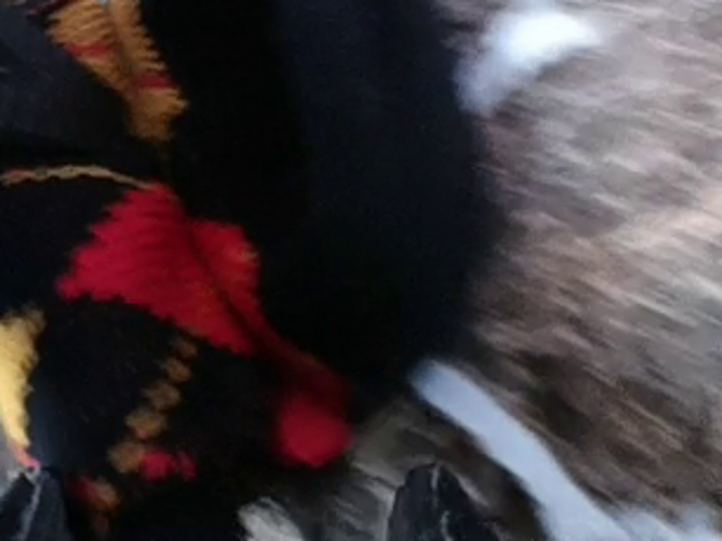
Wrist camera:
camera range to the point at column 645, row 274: 80 mm.
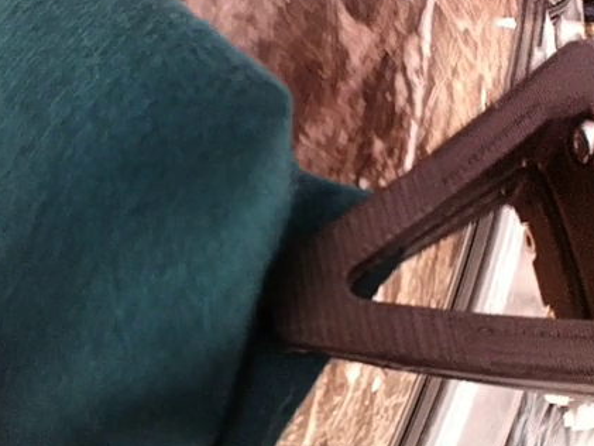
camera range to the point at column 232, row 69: 69 mm.
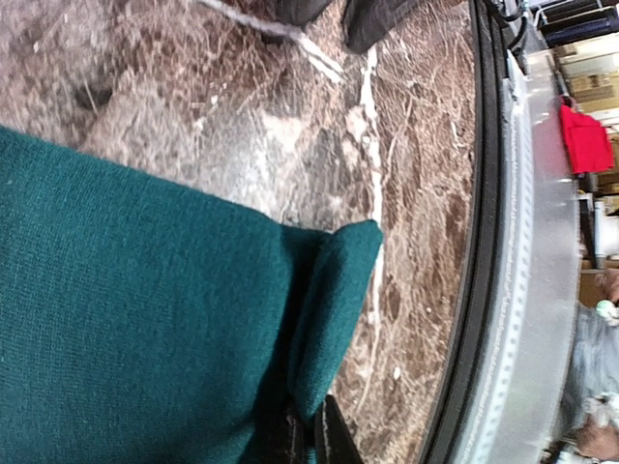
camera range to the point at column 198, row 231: 78 mm.
